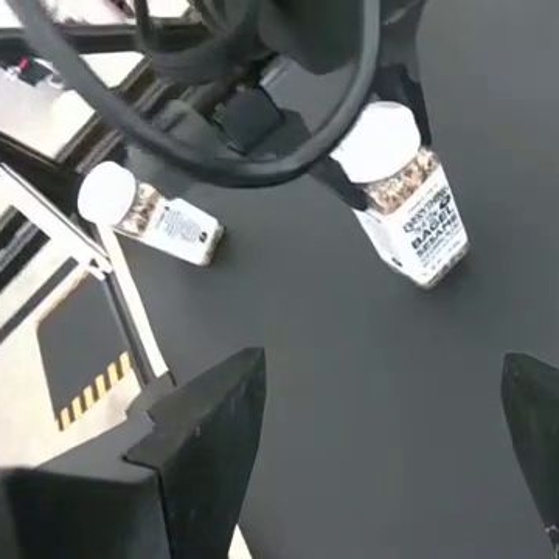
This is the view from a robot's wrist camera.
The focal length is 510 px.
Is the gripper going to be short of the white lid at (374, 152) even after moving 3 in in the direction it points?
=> Yes
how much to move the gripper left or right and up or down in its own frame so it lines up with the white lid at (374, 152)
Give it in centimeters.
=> 0.6 cm right and 2.9 cm up
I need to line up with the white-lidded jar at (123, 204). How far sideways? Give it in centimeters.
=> 16.4 cm left
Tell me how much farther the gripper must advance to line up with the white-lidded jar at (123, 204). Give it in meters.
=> Approx. 0.254 m
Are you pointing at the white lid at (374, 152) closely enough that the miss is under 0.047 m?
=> Yes
